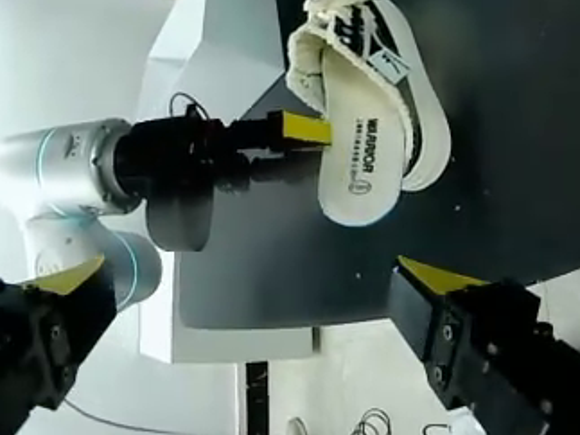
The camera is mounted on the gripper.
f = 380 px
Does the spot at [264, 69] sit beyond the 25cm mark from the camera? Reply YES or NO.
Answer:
YES
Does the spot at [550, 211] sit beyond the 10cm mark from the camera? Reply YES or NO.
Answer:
YES
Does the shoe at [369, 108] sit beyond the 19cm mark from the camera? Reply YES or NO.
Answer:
YES
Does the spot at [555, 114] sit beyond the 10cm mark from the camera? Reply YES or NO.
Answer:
YES
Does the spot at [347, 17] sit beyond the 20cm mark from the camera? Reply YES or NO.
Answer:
YES
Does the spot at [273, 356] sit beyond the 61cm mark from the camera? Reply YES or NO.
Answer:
YES
